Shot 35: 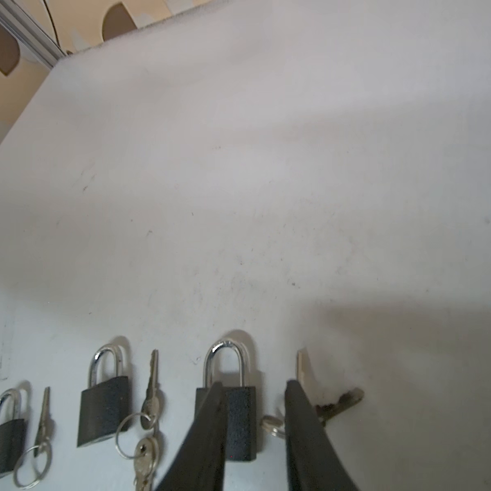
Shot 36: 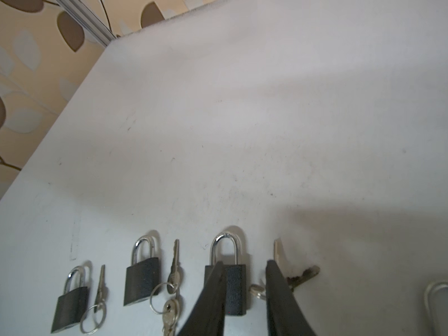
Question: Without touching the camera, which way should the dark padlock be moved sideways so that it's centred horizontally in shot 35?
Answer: right

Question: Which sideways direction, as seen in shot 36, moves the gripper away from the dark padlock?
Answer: right

